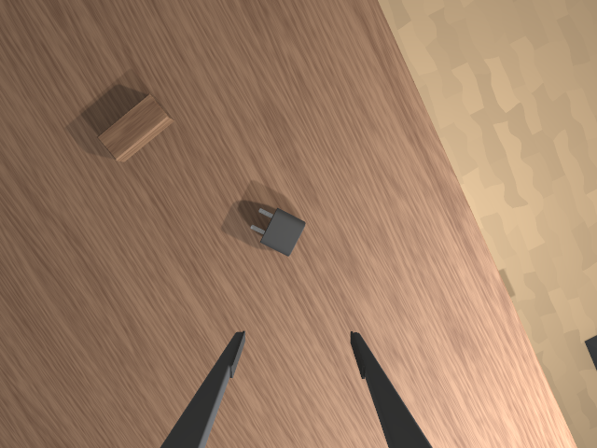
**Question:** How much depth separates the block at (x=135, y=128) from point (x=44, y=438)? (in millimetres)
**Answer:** 57

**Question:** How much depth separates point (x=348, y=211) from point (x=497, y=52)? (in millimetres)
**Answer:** 713

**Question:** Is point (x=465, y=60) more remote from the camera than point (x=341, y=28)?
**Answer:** yep

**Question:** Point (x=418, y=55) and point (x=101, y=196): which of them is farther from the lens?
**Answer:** point (x=418, y=55)

